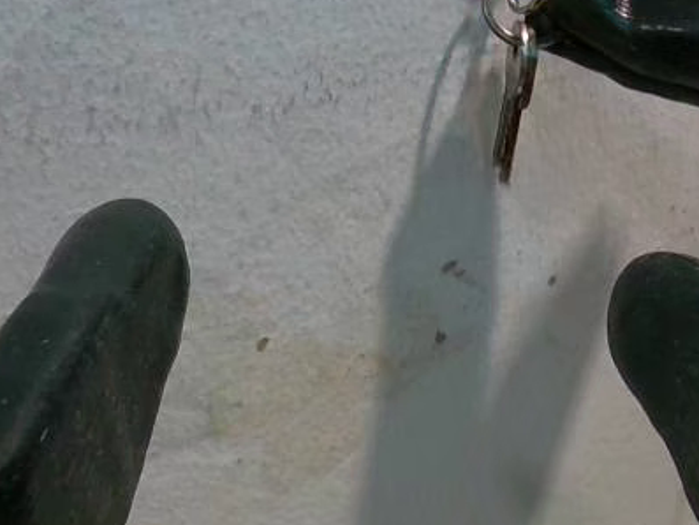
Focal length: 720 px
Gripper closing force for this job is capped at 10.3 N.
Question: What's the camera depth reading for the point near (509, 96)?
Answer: About 222 mm.

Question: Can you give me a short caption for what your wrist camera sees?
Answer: Two dark rubbery fingertips above a pale, speckled surface, with metal keys on a ring near the top edge.

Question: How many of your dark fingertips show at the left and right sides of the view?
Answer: Two

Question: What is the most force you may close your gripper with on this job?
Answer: My closing force is capped at 10.3 N.

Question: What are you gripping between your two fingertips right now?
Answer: Nothing

